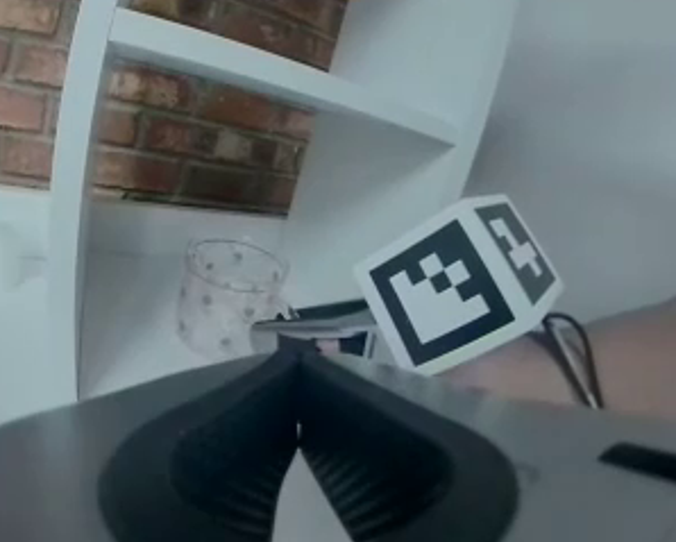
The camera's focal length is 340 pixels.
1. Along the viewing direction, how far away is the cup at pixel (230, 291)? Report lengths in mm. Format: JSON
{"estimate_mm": 265}
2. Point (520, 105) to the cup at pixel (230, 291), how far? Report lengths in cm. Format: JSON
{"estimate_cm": 59.0}
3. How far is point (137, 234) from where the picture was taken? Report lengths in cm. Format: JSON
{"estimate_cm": 37.8}
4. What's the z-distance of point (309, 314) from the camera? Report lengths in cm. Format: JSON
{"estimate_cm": 27.7}
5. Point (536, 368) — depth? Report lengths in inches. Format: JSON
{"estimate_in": 7.3}
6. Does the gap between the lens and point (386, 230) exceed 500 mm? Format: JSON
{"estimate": false}
